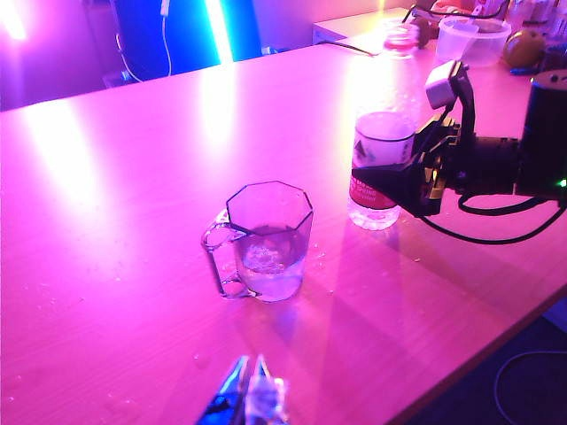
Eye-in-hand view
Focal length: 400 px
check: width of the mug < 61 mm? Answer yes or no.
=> No.
